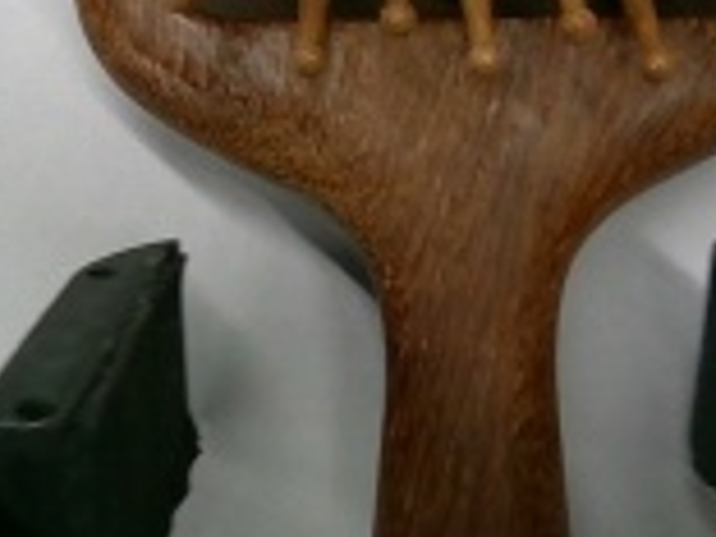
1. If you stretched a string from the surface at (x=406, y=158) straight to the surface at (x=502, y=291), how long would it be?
15 mm
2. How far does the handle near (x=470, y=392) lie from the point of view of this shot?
89 mm
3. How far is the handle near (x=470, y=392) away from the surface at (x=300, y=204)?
36 mm
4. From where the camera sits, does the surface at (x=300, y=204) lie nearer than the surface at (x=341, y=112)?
No
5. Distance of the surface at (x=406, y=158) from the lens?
91 mm
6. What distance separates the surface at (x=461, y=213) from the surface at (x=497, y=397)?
17 mm
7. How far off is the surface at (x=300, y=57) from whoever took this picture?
88 mm
